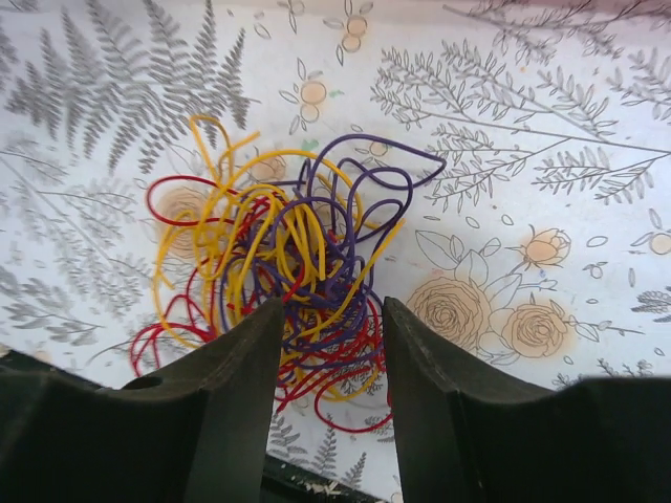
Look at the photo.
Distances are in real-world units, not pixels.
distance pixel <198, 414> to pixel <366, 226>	0.15 m
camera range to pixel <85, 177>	0.24 m
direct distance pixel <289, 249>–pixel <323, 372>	0.07 m
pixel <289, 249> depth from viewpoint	0.19 m
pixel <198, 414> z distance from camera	0.06 m
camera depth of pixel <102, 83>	0.23 m
